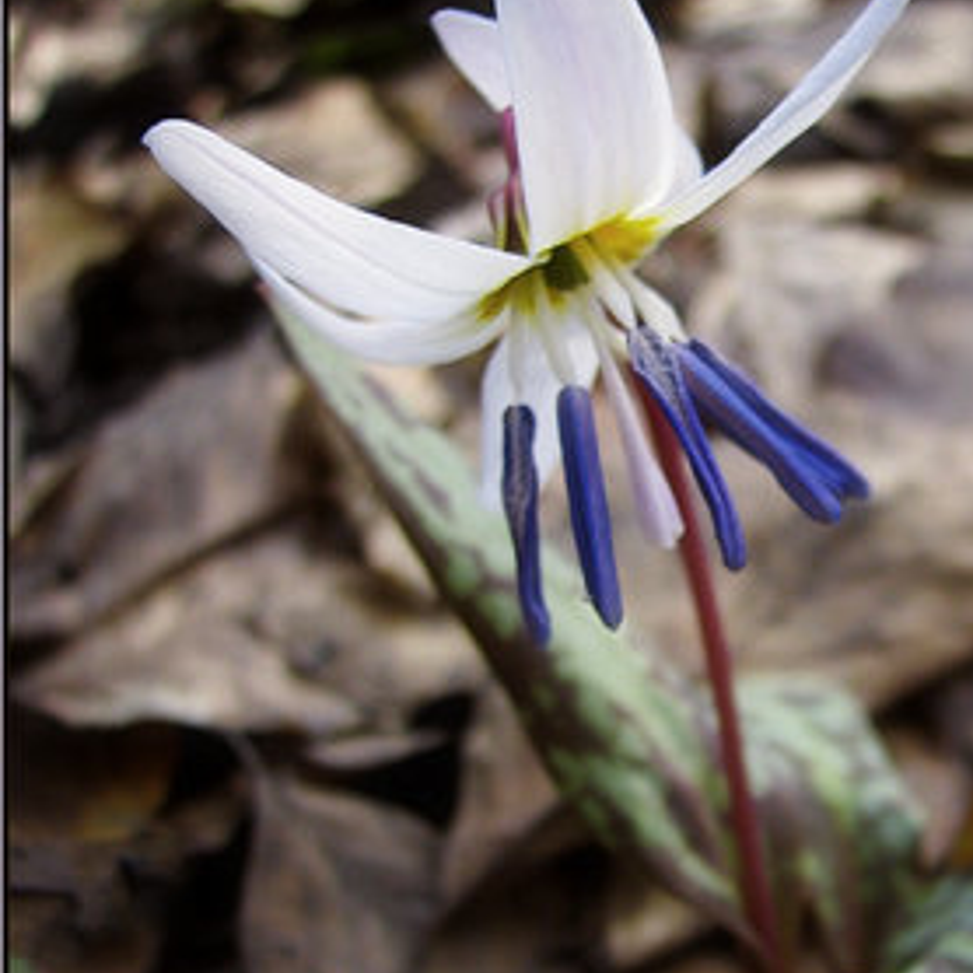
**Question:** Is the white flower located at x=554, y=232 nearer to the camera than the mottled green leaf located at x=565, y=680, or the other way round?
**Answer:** the white flower

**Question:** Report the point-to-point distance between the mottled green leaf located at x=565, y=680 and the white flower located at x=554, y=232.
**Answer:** around 0.05 metres

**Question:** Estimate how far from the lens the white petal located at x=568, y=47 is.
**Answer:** around 0.17 metres

